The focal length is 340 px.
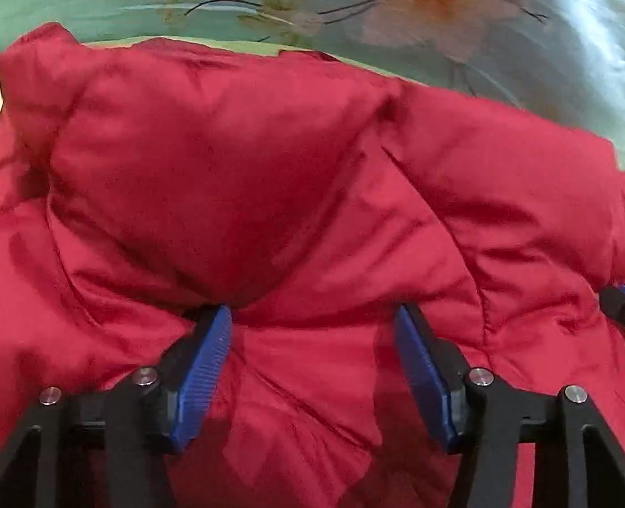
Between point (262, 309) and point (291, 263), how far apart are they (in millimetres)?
20

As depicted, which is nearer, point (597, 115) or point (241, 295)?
point (241, 295)

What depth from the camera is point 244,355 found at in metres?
0.115

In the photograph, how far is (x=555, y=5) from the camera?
5.12 inches

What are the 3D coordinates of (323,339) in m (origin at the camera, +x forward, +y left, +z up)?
(0.117, -0.004, -0.030)

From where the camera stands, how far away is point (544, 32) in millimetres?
150

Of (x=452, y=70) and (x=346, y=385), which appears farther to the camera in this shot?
(x=452, y=70)

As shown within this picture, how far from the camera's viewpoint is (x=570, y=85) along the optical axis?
18.8 cm

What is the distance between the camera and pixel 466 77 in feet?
0.654

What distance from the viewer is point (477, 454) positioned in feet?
0.171

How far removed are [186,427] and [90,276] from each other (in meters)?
0.061

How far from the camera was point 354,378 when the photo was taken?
11.0cm

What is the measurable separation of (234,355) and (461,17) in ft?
0.697

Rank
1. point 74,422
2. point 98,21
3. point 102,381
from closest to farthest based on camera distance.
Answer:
point 74,422 < point 102,381 < point 98,21

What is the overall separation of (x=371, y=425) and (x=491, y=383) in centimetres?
4.7

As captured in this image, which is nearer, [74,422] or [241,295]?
[74,422]

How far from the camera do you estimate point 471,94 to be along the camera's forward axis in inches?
8.42

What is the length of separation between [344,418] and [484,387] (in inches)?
1.98

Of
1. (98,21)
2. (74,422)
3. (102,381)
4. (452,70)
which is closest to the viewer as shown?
(74,422)

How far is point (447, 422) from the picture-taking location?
0.220 feet

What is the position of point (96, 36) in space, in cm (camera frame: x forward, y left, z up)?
(14.3, 12.9, 12.4)

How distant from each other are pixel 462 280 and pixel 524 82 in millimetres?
188

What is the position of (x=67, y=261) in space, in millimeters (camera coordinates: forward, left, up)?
(95, 82, -5)
